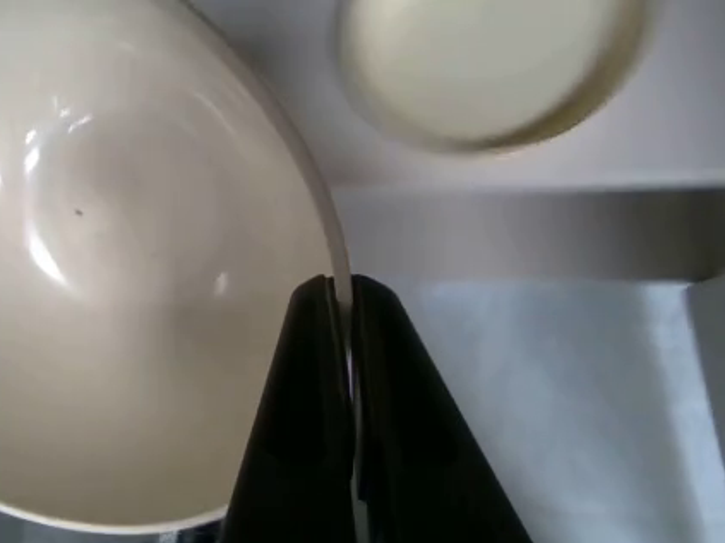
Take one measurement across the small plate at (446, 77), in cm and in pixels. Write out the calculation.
Real size ≈ 14.7 cm
Edges: (343, 77), (626, 77)
Size in pixels = 626 - 343 = 283 px
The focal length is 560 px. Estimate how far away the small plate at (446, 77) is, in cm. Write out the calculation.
Distance from the camera = focal length × real size / size in pixels = 560 × 14.7 / 283 = 29.1 cm
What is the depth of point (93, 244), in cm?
17.9
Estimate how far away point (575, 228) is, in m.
0.538
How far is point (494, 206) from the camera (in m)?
0.561
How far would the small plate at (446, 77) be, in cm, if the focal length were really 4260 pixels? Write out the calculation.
Distance from the camera = focal length × real size / size in pixels = 4260 × 14.7 / 283 = 221.3 cm
